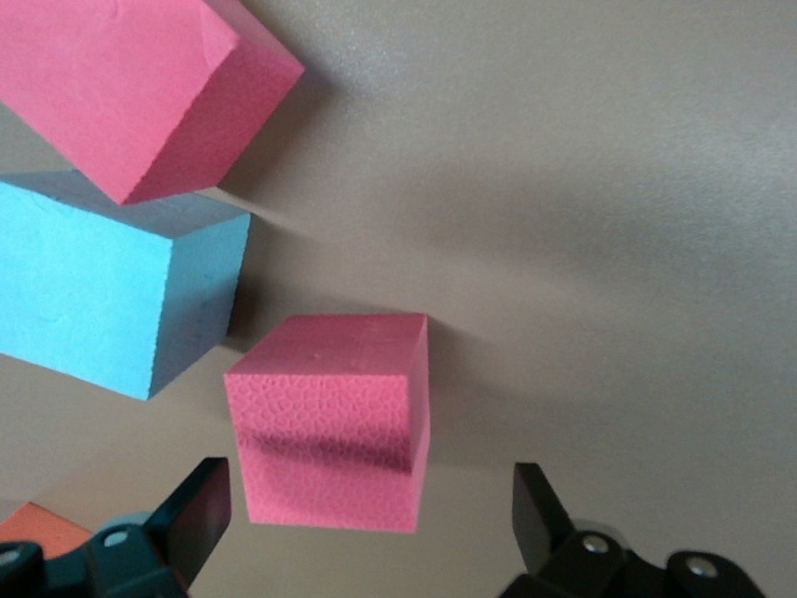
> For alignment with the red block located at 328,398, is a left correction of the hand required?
yes
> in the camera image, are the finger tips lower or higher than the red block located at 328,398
lower
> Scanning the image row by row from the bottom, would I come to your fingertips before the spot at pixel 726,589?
no
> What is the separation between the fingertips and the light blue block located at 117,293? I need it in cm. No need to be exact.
10cm
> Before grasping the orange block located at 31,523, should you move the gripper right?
no
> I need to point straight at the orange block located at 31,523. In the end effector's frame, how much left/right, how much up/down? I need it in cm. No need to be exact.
left: 19cm, then down: 6cm
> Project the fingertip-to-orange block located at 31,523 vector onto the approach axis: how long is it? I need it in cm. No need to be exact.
9cm
